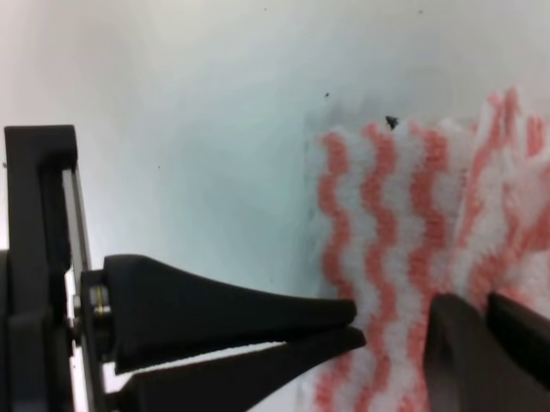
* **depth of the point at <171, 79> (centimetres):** 19.8
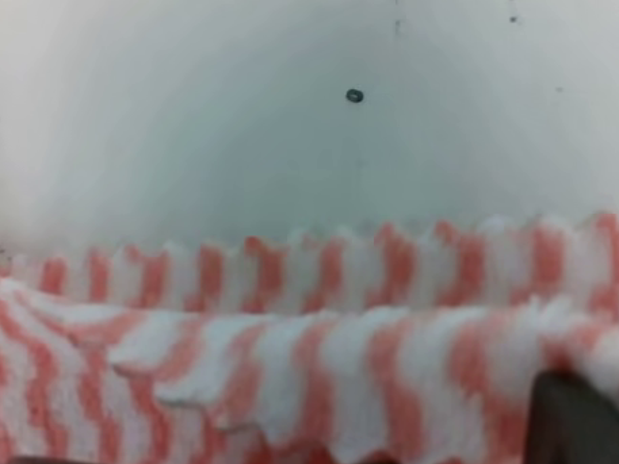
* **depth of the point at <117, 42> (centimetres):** 19.7
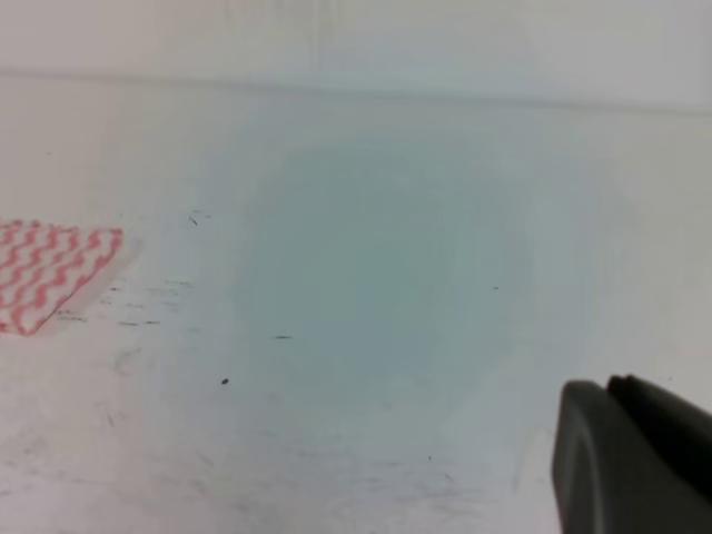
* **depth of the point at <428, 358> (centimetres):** 36.3
